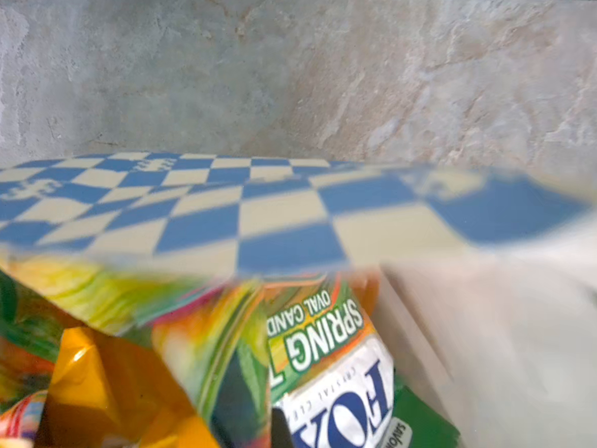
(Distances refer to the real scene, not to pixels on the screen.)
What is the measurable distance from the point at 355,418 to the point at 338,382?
1.3 centimetres

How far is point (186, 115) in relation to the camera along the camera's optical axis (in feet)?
0.982

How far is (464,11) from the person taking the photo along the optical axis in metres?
0.349

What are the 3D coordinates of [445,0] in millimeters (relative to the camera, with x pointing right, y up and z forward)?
(138, 199, 346)

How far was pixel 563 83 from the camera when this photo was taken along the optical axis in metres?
0.361

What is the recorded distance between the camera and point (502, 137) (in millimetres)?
348

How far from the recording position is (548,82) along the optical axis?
0.359 meters

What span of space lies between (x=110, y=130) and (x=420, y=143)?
283mm

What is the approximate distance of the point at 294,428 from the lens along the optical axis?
10.2 cm

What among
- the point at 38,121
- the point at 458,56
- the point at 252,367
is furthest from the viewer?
the point at 458,56

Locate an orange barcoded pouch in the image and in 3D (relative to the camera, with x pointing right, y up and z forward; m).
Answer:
(118,420), at (-0.066, -0.067, 0.118)

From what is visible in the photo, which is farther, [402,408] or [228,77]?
[228,77]

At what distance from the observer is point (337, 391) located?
0.378ft

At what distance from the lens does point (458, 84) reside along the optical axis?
13.54 inches

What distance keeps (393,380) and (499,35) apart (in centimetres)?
34.9

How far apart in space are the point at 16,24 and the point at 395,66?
0.346 meters

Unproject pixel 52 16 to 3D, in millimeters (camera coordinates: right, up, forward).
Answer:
(-221, 174, 284)

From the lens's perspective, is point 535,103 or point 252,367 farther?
point 535,103
